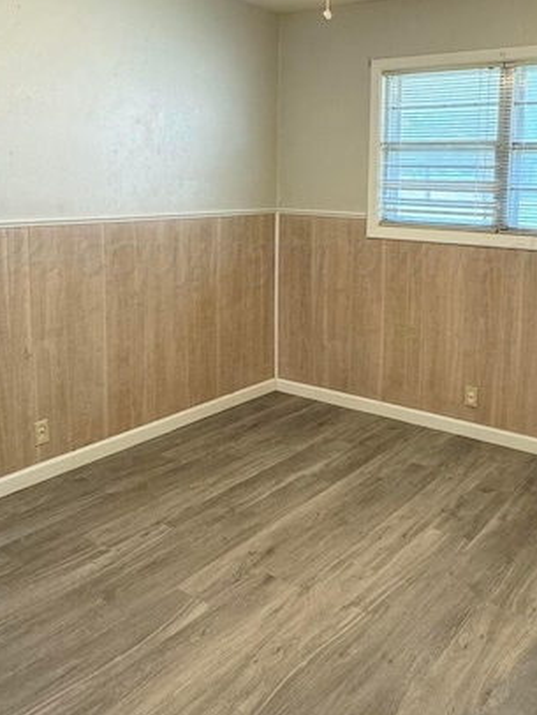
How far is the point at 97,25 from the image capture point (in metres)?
3.24

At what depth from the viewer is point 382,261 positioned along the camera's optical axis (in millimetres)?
4145

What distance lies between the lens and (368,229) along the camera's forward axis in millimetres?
4152

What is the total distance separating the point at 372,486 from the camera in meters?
3.40

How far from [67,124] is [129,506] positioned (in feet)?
5.94

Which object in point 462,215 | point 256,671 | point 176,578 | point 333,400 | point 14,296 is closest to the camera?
point 256,671

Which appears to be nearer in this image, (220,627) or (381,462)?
(220,627)

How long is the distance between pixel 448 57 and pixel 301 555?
272 cm

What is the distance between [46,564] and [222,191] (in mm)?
2304

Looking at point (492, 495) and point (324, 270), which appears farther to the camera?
point (324, 270)

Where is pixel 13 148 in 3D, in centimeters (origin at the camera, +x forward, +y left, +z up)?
(307, 115, 96)

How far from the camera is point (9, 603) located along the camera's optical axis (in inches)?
102

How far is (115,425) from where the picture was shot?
150 inches

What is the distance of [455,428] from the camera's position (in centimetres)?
404

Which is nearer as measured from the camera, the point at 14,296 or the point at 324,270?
the point at 14,296

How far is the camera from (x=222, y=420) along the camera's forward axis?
14.1 ft

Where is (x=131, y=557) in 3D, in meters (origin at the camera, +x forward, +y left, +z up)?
(2.84, 0.52, -0.75)

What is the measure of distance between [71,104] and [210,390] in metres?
1.89

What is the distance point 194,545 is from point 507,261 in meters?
2.17

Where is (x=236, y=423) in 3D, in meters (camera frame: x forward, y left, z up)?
(4.24, 0.18, -0.37)

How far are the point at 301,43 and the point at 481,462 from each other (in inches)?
110

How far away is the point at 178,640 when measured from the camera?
236 centimetres

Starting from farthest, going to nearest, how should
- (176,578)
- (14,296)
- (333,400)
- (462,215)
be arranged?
(333,400) > (462,215) > (14,296) > (176,578)
